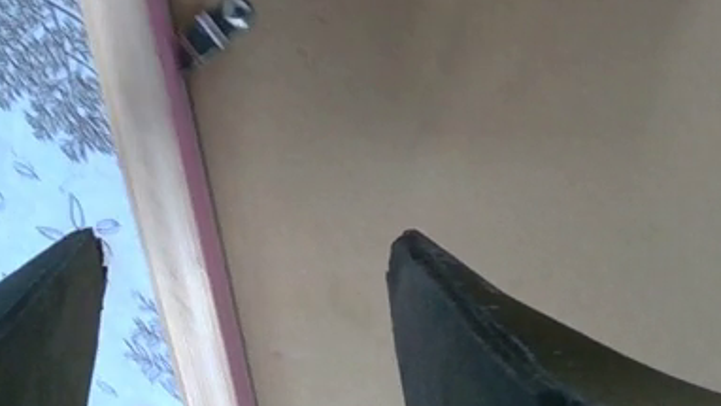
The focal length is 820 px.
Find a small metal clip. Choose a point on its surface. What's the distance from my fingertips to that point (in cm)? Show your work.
Where the fingertips would meet: at (243, 245), depth ≈ 14.9 cm
Small metal clip: at (219, 23), depth ≈ 17.4 cm
Forward = object depth − fingertip depth = 17.4 − 14.9 = 2.5 cm
Right of the fingertips ≈ -0.5 cm
Down from the fingertips ≈ -4.4 cm
Distance = √(forward² + right² + down²) = √(2.5² + (-0.5)² + (-4.4)²) = 5.1 cm
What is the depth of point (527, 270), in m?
0.181
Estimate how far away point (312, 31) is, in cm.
17.1
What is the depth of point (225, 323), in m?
0.202
